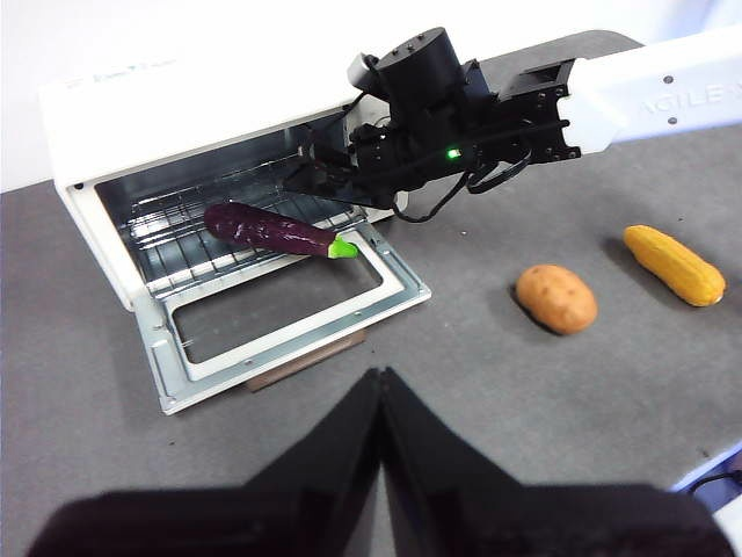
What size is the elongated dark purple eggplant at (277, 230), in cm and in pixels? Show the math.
Real span ≈ 17.2 cm
Opposite edges: (204, 216), (356, 247)
Span in pixels = √((356 − 204)² + (247 − 216)²) = 155 px
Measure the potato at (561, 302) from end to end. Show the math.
Real span ≈ 8.6 cm
Opposite edges: (528, 269), (586, 327)
Span in pixels = √((586 − 528)² + (327 − 269)²) = 82 px
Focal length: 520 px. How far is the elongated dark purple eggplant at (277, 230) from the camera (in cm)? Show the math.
Distance from the camera = focal length × real span / span in pixels = 520 × 17.2 / 155 = 57.7 cm
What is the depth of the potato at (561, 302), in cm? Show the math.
Distance from the camera = focal length × real span / span in pixels = 520 × 8.6 / 82 = 54.5 cm
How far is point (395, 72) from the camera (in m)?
0.42
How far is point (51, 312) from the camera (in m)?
0.62
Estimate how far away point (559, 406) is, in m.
0.53
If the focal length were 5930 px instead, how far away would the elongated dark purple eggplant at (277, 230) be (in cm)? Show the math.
Distance from the camera = focal length × real span / span in pixels = 5930 × 17.2 / 155 = 658.0 cm
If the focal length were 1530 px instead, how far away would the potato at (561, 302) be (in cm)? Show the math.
Distance from the camera = focal length × real span / span in pixels = 1530 × 8.6 / 82 = 160.5 cm
